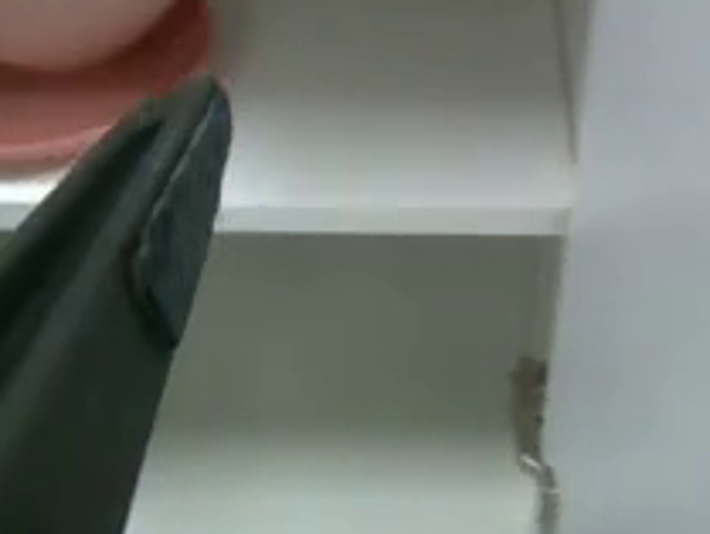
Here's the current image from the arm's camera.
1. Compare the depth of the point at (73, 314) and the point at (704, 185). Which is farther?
the point at (704, 185)
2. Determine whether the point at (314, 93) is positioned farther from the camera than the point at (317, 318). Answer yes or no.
no
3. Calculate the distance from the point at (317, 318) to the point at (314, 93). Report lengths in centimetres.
~28.0 cm
